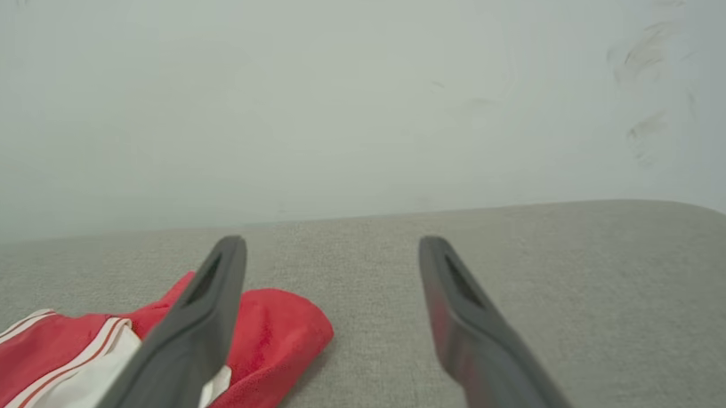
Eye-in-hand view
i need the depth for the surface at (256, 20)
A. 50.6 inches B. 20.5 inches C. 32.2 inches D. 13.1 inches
B

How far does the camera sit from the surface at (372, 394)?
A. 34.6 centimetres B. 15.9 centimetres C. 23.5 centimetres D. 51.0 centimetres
C

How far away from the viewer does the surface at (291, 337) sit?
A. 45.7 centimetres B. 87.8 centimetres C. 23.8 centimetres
C

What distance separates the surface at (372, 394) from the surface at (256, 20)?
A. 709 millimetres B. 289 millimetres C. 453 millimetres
C

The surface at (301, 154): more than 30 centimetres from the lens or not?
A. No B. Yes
B

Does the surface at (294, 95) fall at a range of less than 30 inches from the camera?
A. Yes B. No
A

